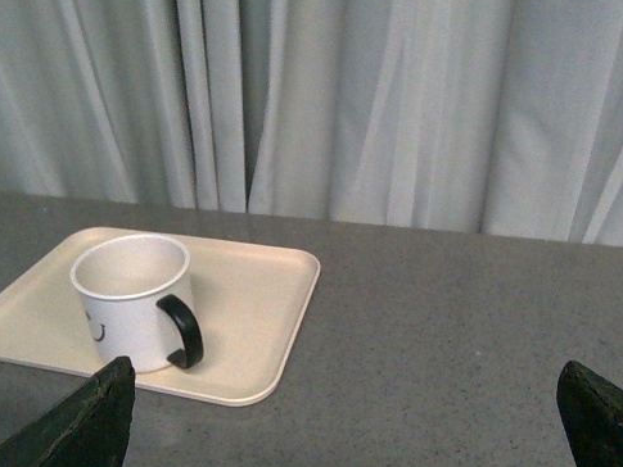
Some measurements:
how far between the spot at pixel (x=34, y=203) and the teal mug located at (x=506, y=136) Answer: teal mug not visible
Which is the more faraway one, the mug or the spot at pixel (x=112, y=116)? Answer: the spot at pixel (x=112, y=116)
camera to the spot at pixel (x=153, y=71) distance pls Answer: 60.3 cm
Is there a plate in view? Answer: yes
How far is it from the spot at pixel (x=338, y=449) over to the spot at pixel (x=415, y=141)? Answer: 35.4 cm
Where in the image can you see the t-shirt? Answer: t-shirt not visible
